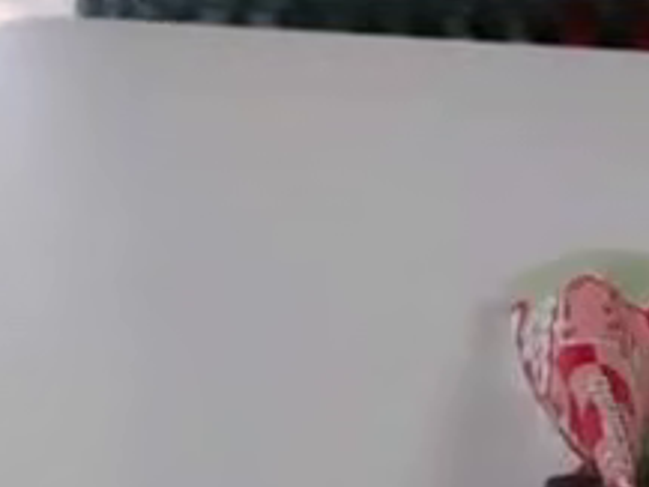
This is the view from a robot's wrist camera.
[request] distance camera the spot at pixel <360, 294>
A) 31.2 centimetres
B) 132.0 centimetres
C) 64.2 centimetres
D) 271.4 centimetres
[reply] A)
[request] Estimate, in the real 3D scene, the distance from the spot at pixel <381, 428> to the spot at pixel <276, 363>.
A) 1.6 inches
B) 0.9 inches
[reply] A)
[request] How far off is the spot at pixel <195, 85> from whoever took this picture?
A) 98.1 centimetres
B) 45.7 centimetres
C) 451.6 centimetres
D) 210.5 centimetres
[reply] B)
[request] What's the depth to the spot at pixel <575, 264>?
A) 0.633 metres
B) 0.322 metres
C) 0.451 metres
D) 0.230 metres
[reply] B)
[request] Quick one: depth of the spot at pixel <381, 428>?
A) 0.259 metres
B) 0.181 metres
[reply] A)
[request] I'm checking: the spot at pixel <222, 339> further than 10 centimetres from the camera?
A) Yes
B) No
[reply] A)
